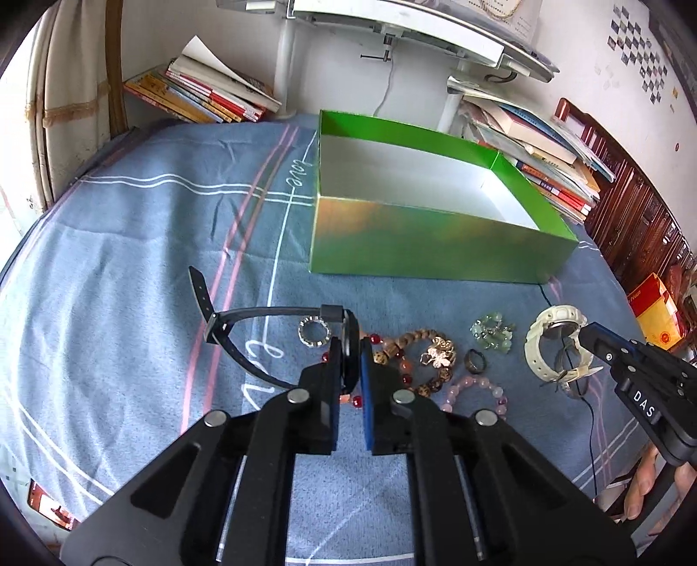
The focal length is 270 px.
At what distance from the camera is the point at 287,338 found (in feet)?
0.57

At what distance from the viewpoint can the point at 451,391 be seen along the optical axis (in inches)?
6.50

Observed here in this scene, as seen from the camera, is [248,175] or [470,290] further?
[248,175]

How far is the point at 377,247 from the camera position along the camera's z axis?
0.20 m

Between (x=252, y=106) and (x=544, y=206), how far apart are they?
0.48m

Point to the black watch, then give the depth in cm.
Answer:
[348, 335], 12.7 cm

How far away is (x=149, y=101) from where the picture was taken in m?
0.31

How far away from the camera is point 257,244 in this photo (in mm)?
224

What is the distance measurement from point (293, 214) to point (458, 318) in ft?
0.60

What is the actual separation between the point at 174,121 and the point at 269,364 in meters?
0.51

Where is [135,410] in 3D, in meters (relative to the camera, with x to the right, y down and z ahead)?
(-0.136, 0.086, 0.115)

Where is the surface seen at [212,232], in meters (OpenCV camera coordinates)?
(-0.126, -0.041, 0.225)

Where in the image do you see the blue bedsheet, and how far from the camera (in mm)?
[130, 243], 196 mm

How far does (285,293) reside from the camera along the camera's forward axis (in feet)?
0.65

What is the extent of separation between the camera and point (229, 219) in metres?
0.24

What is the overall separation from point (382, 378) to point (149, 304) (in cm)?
18.1

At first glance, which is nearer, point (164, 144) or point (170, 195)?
point (170, 195)

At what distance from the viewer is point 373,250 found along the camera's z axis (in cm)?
19.8

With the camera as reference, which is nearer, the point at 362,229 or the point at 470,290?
the point at 362,229
